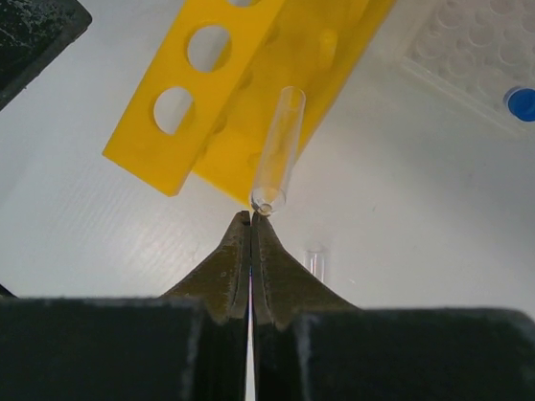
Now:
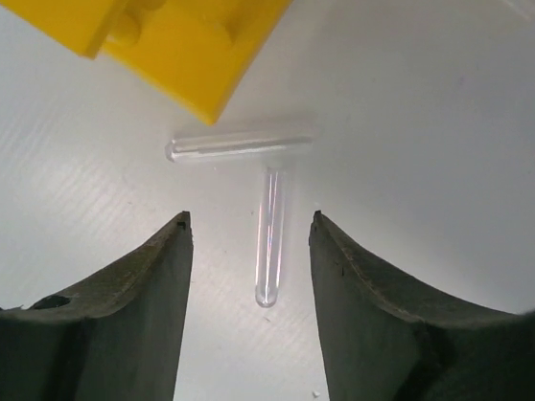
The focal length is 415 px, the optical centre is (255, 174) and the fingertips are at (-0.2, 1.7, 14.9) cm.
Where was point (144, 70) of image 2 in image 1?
[210, 178]
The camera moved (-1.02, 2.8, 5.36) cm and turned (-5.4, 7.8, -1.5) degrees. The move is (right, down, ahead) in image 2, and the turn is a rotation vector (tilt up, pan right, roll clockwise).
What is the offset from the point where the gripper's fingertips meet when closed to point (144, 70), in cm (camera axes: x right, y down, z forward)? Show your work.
Match in image 1: (210, 178)
Lens distortion: small
Corrected for the turn = (210, 178) rotated by (5.4, -7.8, 1.5) degrees = (152, 136)
Parallax in y = 136 - 70 = 66 px
Pixels from centre = 136 - 174 = -38 px
Depth = (focal length · move down - pixels from centre · move ahead) / parallax = (415 · 2.8 - (-38) · 5.36) / 66 = (1162 - (-203.68)) / 66 = 1365.68 / 66 = 20.7 cm
Right of the camera = (x - centre x) · depth / focal length = (144 - 255) · 20.7 / 415 = -5.5 cm
Down from the camera = (y - centre y) · depth / focal length = (70 - 174) · 20.7 / 415 = -5.2 cm
From the fingertips = (right, down, depth) - fingertips = (-5.5, -5.2, 20.7) - (-0.2, 1.7, 14.9) = (-5.3, -6.9, 5.8) cm
Between the fingers? no
